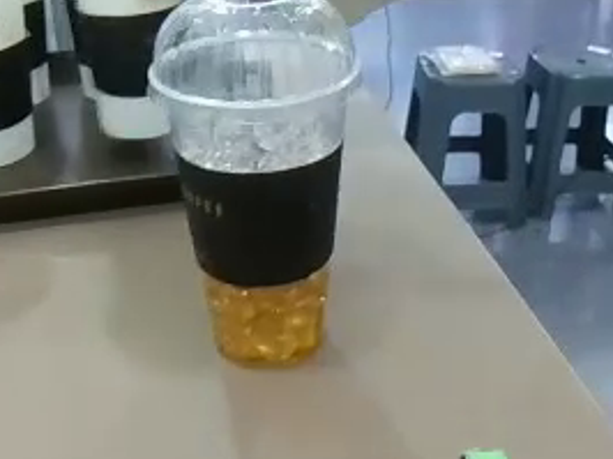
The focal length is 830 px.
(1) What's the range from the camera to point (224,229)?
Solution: It's 36 centimetres away.
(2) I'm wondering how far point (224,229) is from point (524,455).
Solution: I get 16 centimetres.
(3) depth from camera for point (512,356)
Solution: I'd say 41 centimetres.
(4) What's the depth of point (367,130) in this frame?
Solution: The camera is 65 centimetres from point (367,130).
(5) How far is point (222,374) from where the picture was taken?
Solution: Roughly 40 centimetres.
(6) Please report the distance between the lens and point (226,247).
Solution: The camera is 36 centimetres from point (226,247).
